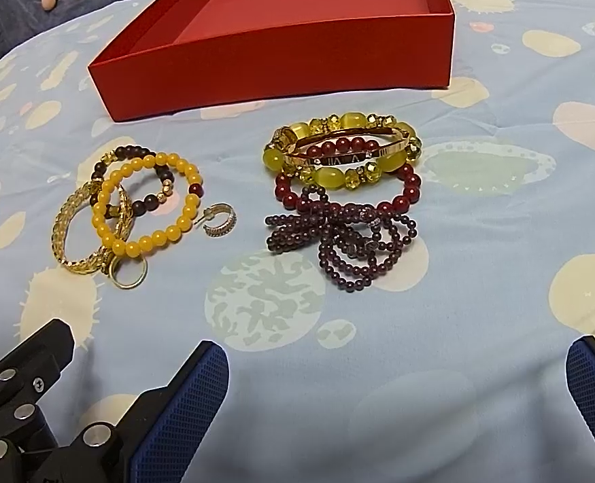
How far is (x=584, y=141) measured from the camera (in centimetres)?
18.2

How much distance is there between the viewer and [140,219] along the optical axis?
0.22 metres

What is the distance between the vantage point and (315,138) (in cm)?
21.8

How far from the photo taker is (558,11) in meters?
0.28

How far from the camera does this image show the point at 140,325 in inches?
6.96

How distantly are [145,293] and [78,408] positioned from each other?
2.48 inches

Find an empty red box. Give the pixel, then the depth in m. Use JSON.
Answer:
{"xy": [287, 44], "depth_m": 0.223}

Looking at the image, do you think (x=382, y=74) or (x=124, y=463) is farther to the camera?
(x=382, y=74)

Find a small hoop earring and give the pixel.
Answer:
(219,221)

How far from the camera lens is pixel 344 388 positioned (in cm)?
14.0

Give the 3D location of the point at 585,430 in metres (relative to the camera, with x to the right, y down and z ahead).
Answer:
(0.092, 0.066, 0.106)

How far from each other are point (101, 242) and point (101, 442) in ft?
0.52

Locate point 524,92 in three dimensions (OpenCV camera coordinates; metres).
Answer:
(0.132, -0.091, 0.215)

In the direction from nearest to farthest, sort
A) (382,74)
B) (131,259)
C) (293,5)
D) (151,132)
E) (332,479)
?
1. (332,479)
2. (131,259)
3. (382,74)
4. (151,132)
5. (293,5)

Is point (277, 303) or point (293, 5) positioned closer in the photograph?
point (277, 303)

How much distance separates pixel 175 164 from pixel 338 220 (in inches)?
4.16

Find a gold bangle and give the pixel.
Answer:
[73, 241]

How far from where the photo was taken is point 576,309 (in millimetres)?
133

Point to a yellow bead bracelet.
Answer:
(151, 207)

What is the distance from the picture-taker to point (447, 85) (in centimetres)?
22.8

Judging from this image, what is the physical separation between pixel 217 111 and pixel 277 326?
16.0 centimetres
